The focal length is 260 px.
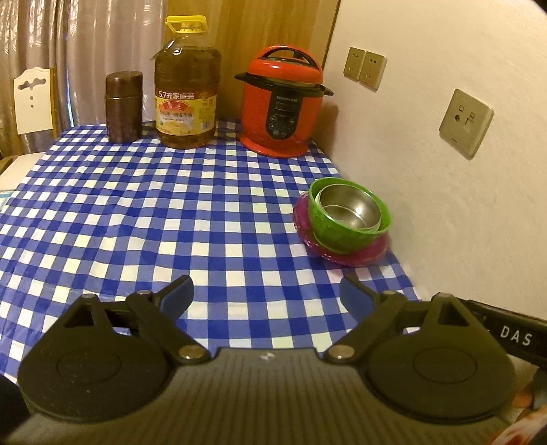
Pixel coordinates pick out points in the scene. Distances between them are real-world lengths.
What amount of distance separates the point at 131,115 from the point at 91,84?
3.773ft

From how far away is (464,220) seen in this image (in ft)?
1.016

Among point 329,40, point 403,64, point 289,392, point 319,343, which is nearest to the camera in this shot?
point 289,392

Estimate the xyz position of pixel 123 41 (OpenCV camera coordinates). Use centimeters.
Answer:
(-87.7, -107.3, 110.4)

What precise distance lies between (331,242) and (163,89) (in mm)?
512

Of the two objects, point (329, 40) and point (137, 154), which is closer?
point (137, 154)

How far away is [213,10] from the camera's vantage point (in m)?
0.539

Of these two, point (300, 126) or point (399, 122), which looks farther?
point (300, 126)

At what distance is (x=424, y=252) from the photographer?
39.5 centimetres

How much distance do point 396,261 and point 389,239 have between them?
56 millimetres

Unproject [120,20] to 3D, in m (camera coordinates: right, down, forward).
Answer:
(-0.882, -1.181, 1.001)

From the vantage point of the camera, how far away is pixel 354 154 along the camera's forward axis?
611 millimetres

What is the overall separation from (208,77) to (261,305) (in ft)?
1.702

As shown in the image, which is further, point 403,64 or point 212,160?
point 212,160

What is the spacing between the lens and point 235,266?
39.0 cm

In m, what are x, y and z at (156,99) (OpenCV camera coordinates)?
(-0.281, -0.296, 0.558)

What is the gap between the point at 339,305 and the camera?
1.184 ft

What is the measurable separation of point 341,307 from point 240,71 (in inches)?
27.57

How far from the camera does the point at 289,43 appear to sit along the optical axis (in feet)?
2.148

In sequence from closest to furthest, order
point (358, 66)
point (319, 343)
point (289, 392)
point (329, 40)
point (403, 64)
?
1. point (289, 392)
2. point (319, 343)
3. point (403, 64)
4. point (358, 66)
5. point (329, 40)

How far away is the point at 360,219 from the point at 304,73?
14.81 inches

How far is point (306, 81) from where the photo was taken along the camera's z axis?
55.9cm

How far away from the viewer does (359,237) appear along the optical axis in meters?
0.358
